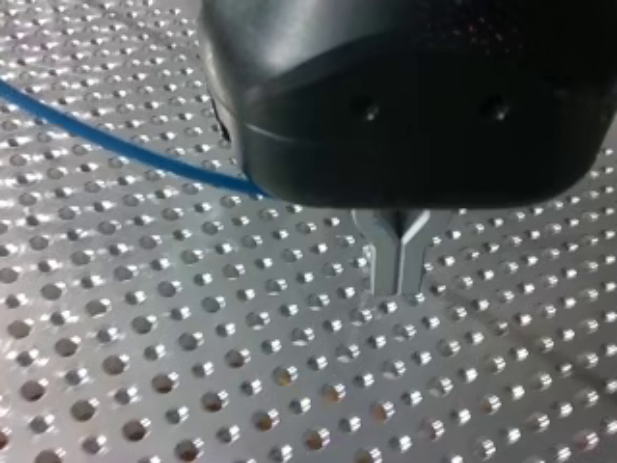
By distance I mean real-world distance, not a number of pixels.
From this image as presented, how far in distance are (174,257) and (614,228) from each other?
0.769ft

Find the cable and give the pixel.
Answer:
(80, 130)

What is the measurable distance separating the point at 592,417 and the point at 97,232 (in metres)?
0.228

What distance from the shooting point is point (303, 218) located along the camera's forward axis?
0.960ft

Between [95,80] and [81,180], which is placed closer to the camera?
[81,180]

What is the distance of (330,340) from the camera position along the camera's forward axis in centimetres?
24.5

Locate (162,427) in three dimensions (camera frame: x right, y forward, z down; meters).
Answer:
(-0.052, 0.213, 0.070)

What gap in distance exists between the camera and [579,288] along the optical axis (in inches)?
11.06

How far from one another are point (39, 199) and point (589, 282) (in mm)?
267

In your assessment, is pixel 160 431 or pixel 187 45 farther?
pixel 187 45

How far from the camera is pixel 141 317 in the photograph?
0.245m

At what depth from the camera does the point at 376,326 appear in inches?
9.96

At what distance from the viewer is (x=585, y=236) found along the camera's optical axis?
308mm

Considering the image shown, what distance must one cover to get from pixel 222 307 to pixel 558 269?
0.549 feet

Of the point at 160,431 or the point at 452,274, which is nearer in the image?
the point at 160,431

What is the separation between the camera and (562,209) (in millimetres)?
321

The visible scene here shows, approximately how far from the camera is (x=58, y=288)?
25.1 centimetres

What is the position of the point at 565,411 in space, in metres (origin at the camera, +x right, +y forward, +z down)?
(0.105, 0.232, 0.074)
